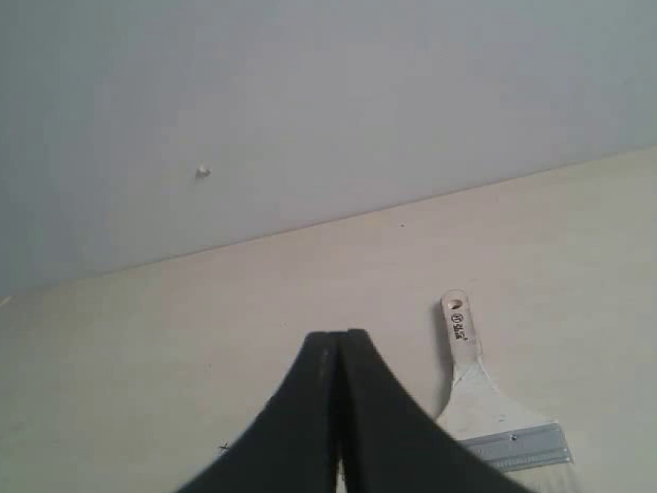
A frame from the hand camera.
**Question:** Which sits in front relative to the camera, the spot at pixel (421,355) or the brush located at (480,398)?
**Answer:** The brush located at (480,398).

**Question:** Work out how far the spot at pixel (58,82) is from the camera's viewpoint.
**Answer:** About 74.4 cm.

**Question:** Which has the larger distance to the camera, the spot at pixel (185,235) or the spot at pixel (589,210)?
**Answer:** The spot at pixel (185,235).

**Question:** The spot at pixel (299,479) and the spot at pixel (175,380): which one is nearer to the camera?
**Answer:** The spot at pixel (299,479).

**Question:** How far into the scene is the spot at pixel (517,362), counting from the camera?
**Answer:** About 39.9 cm.

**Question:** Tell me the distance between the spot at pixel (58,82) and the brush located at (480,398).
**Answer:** About 70.4 cm.

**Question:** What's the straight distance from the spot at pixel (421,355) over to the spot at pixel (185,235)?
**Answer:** About 51.7 cm.

